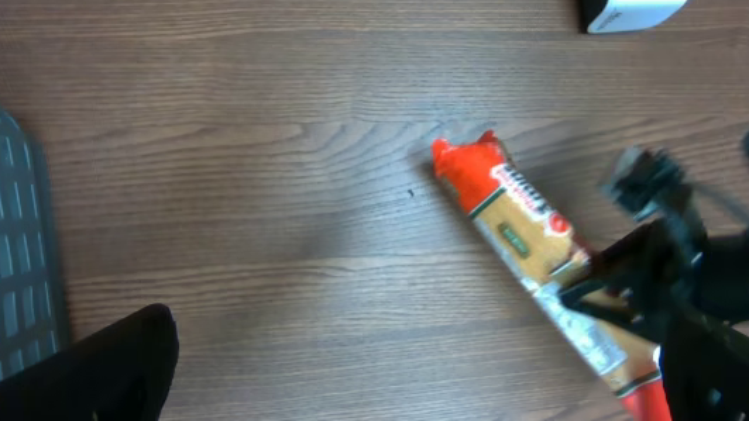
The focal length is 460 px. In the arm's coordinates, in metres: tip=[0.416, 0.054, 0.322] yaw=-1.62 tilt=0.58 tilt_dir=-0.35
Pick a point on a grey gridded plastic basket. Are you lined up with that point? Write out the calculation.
Grey gridded plastic basket: pixel (10, 307)
Going straight down, the gripper lands at: (338, 239)
Gap right in the image ~ -0.206 m
Gap up in the image ~ -0.038 m
Image right, in the arm's axes = (cos(yaw), sin(yaw)) = (cos(-1.62), sin(-1.62)) = (-0.049, -0.999)
Image up, in the arm's axes = (-sin(yaw), cos(yaw)) = (0.999, -0.049)
Move = gap right * image right + gap up * image up = -0.206 * (-0.049, -0.999) + (-0.038) * (0.999, -0.049) = (-0.028, 0.208) m
Target = tip + move = (0.416, 0.054) + (-0.028, 0.208) = (0.388, 0.262) m
Length of the move = sqrt((-0.028)**2 + 0.208**2) = 0.210 m
Lined up (within 0.02 m)? 0.210 >= 0.02, so no
